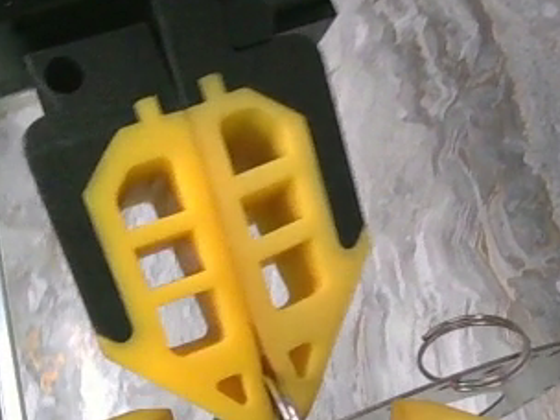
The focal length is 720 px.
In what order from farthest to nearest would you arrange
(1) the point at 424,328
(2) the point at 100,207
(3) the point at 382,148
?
(3) the point at 382,148
(1) the point at 424,328
(2) the point at 100,207

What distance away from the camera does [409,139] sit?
41.5cm

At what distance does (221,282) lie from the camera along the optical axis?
12.3cm

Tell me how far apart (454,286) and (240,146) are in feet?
0.897

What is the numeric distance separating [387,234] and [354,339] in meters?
0.060

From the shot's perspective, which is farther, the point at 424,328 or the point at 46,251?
the point at 46,251

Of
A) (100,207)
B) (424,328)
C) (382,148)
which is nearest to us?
(100,207)

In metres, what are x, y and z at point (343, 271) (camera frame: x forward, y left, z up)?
(0.130, -0.011, -0.011)

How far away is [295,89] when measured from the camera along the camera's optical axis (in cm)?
12.2

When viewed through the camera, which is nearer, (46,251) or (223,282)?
(223,282)

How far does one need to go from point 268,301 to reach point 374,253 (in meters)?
0.272

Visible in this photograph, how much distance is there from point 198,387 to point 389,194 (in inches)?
11.54

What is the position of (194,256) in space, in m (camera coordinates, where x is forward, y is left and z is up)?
(0.125, 0.015, -0.008)

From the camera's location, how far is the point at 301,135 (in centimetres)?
12.3

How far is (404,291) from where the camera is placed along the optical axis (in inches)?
15.03

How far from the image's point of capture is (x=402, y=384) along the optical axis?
36.4 centimetres

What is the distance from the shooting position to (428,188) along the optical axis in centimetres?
40.2

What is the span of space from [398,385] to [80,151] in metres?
0.284

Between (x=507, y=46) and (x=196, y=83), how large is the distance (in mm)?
356

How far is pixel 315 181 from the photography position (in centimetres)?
12.6

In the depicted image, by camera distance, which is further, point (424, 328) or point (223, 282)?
point (424, 328)

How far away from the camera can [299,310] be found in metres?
0.128

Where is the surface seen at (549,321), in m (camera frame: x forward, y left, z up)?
(0.364, -0.135, -0.056)
